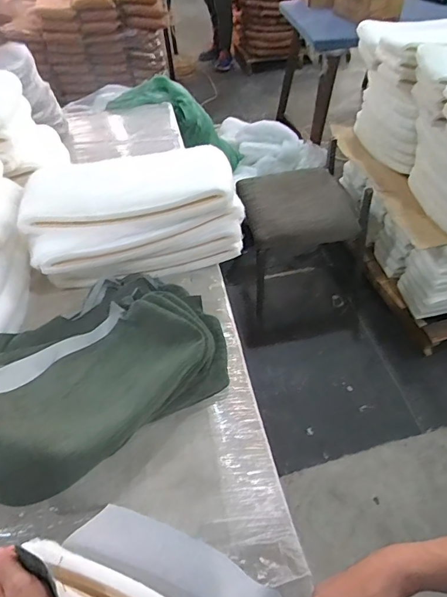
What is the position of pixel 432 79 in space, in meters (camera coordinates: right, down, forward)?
(0.647, -0.671, 1.312)

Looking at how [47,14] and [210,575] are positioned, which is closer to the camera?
[210,575]

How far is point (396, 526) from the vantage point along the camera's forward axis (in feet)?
4.218

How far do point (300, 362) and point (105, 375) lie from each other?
3.672 feet

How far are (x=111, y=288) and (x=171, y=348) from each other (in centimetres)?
21.7

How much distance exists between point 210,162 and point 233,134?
1595 mm

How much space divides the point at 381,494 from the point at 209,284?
95.8 cm

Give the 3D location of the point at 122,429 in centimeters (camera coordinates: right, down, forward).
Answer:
(-17.1, 22.4, 70.4)

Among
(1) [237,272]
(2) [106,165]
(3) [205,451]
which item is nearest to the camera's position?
(3) [205,451]

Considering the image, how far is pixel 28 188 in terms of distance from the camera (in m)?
1.000

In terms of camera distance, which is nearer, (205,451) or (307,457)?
(205,451)

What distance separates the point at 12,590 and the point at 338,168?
7.075ft

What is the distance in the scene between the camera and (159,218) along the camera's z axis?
91.5 centimetres

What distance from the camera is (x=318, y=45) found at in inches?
90.57

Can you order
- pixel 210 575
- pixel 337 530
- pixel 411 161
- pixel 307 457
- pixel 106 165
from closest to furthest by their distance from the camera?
pixel 210 575
pixel 106 165
pixel 337 530
pixel 307 457
pixel 411 161

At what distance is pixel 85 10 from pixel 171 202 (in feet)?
6.592

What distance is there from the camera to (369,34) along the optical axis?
5.176 ft

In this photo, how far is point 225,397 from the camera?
32.96 inches

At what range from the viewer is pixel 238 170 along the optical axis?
2.261 m

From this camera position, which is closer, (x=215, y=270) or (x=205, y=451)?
(x=205, y=451)

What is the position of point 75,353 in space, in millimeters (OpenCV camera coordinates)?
(-300, 113, 859)

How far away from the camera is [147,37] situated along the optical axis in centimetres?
248.6

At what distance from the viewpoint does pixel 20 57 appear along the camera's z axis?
135.7 cm
